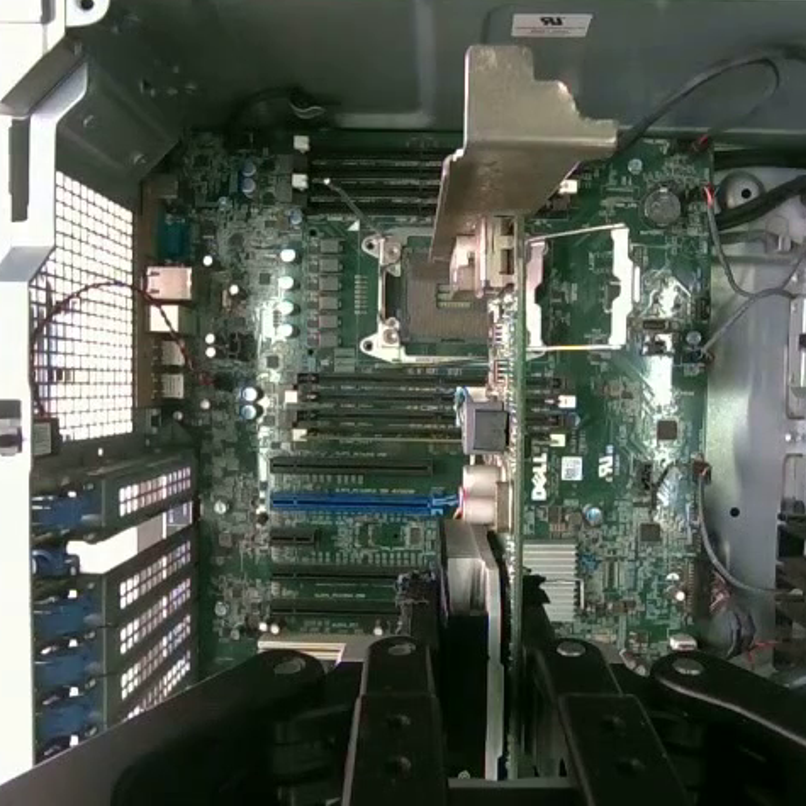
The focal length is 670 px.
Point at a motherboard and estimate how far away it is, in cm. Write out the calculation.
Position in the image: (340, 411)
Edges: (163, 404), (705, 396)
Size in pixels = √((705 - 163)² + (404 - 396)²) = 542 px
True size ≈ 30.0 cm
Distance = focal length × true size / size in pixels = 670 × 30.0 / 542 = 37.1 cm
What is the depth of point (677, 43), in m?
0.271
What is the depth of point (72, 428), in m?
0.283
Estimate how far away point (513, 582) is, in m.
0.129
